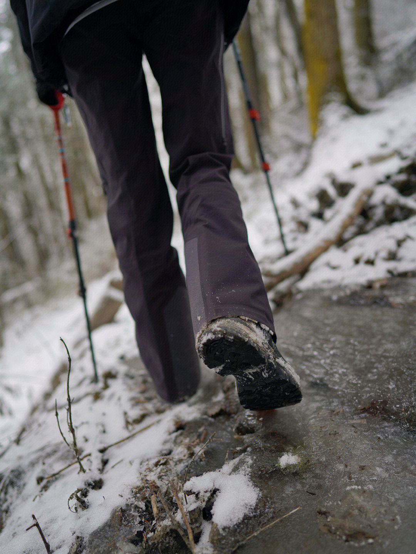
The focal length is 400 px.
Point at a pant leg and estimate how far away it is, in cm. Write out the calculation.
Pixel: (133, 190)
Edge pixels: (97, 12), (177, 397)
Apparent size = √((177 − 97)² + (397 − 12)²) = 393 px
True size ≈ 84.3 cm
Depth = focal length × true size ÷ apparent size = 400 × 84.3 ÷ 393 = 85.8 cm
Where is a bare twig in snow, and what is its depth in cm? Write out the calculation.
Pixel: (69, 415)
Edge pixels: (60, 337), (79, 470)
Apparent size = √((79 − 60)² + (470 − 337)²) = 134 px
True size ≈ 25.4 cm
Depth = focal length × true size ÷ apparent size = 400 × 25.4 ÷ 134 = 75.8 cm
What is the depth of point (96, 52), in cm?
77.7
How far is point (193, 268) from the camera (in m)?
0.727
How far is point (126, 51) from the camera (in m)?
0.796
